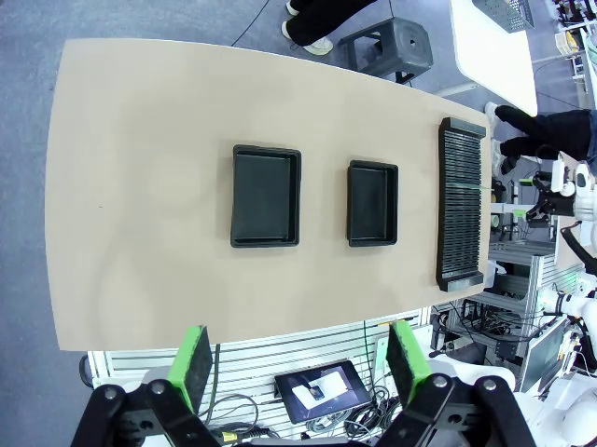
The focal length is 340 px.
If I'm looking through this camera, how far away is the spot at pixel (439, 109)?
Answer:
About 33.5 inches.
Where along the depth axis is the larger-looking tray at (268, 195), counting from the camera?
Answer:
That's 26.0 inches.
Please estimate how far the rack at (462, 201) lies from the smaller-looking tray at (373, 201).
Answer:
Approximately 12.5 inches.
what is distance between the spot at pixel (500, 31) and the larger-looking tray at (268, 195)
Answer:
Best guess: 47.3 inches.
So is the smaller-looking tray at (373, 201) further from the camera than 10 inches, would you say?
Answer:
Yes.
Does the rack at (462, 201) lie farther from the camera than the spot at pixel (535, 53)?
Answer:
No.
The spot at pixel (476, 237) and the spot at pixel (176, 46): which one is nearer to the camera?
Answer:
That's the spot at pixel (176, 46).
